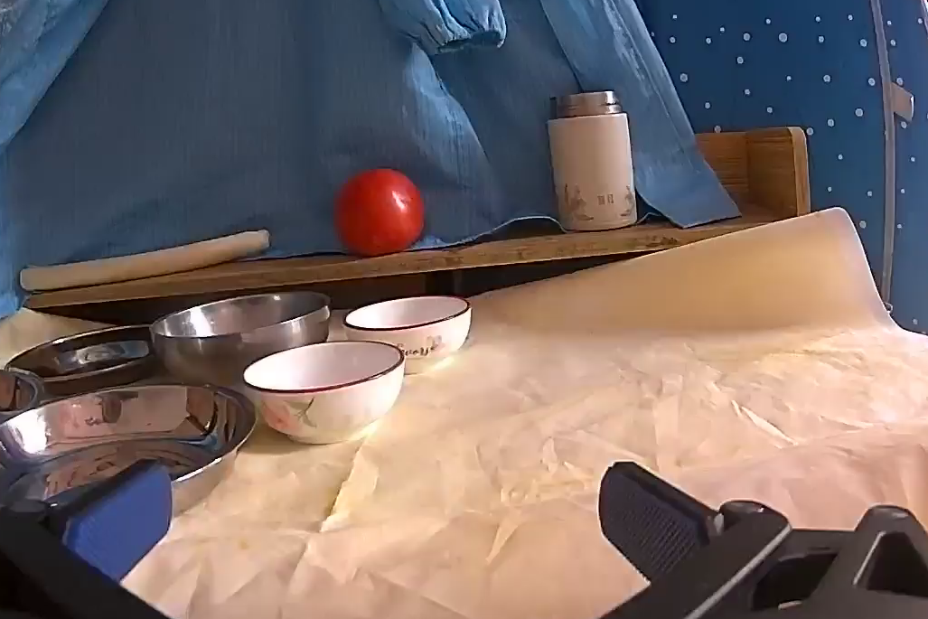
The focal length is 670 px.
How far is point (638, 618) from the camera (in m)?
0.063
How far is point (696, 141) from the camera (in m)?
0.531
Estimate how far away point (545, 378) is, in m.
0.394
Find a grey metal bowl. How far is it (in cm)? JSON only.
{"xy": [203, 344], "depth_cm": 40.6}
